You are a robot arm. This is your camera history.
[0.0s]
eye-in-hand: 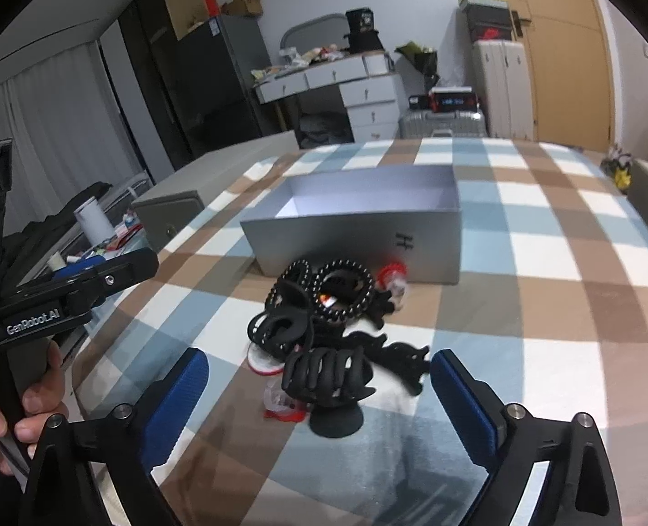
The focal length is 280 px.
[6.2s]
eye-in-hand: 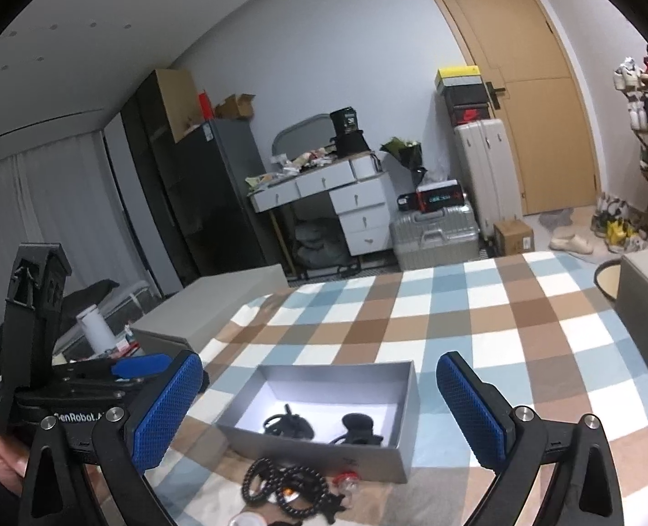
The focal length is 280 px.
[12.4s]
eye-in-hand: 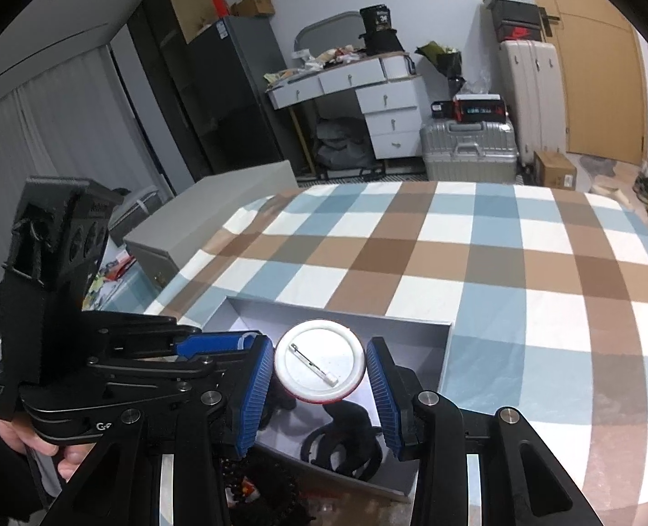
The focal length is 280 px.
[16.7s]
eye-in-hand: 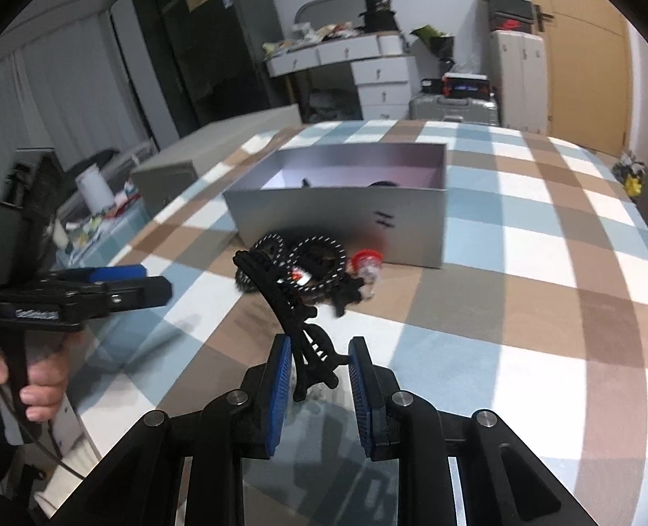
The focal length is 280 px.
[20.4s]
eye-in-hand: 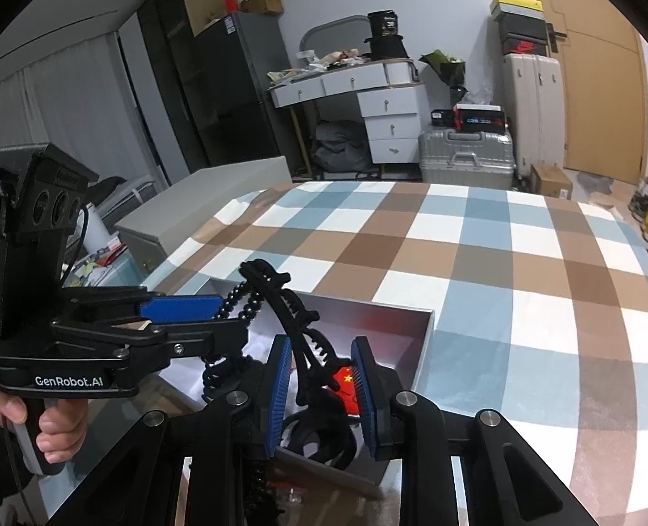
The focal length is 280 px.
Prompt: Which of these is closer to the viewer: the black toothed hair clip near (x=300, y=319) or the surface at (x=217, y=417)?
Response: Looks like the surface at (x=217, y=417).

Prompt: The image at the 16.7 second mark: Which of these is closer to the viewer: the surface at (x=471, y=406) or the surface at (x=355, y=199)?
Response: The surface at (x=471, y=406), by the look of it.

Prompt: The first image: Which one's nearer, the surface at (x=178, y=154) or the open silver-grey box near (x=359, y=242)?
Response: Closer: the open silver-grey box near (x=359, y=242)

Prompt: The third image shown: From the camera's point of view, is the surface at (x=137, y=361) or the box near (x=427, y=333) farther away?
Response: Probably the box near (x=427, y=333).

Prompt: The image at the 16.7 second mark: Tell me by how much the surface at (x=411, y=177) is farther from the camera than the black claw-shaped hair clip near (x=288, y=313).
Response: Roughly 12.0 cm farther from the camera.

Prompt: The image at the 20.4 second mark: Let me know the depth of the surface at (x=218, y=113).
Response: 193.5 cm.

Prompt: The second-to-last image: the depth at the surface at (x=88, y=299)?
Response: It's roughly 10.3 cm from the lens.

